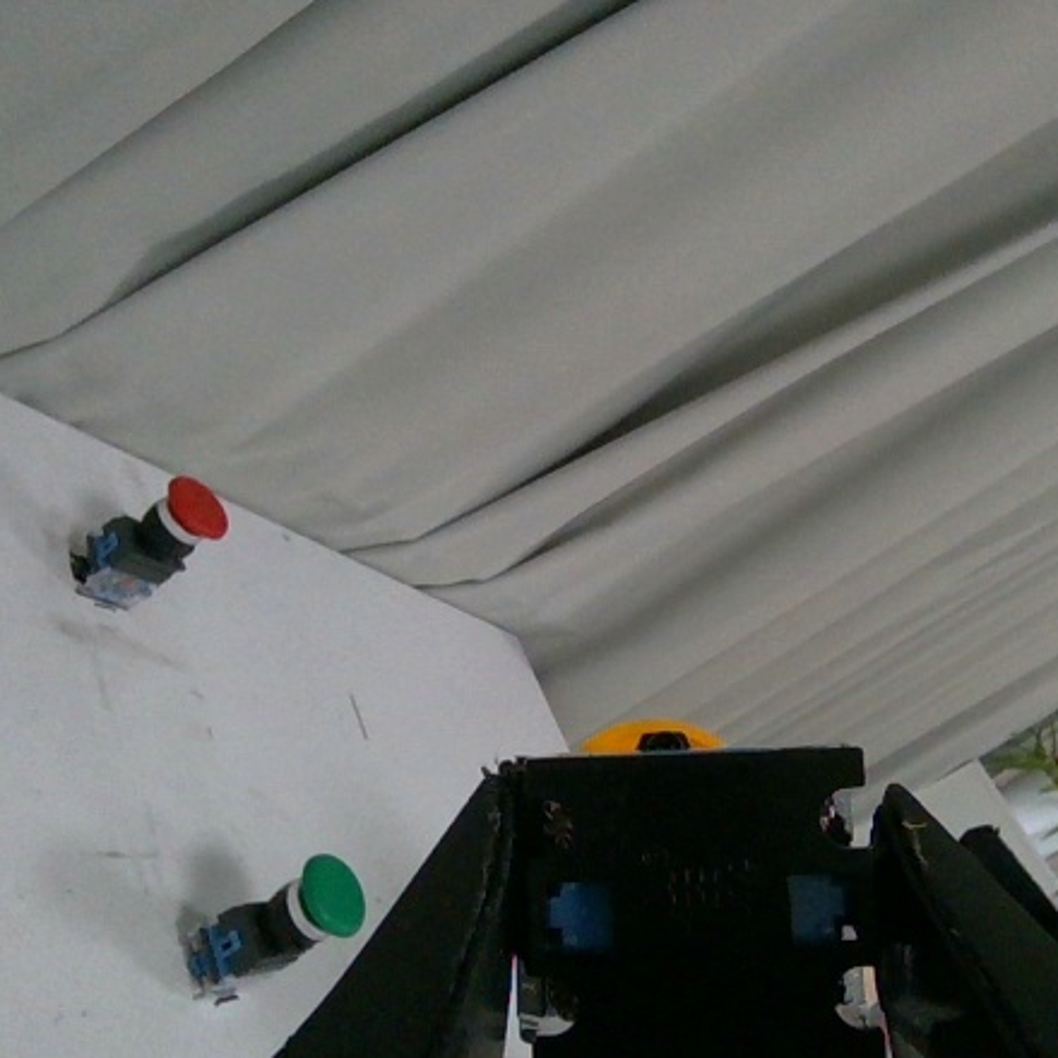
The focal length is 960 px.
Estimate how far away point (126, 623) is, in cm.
51.5
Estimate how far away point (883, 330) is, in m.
0.80
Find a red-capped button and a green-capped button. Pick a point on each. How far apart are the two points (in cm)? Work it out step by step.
Red-capped button: pixel (195, 506), depth ~ 50.1 cm
Green-capped button: pixel (330, 888), depth ~ 42.1 cm
Difference across the image ~ 19.8 cm
Depth difference = 50.1 - 42.1 = 8.0 cm
Distance = sqrt(difference across the image**2 + depth difference**2) = sqrt(19.8**2 + 8.0**2) = 21.4 cm
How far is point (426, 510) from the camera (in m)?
0.76
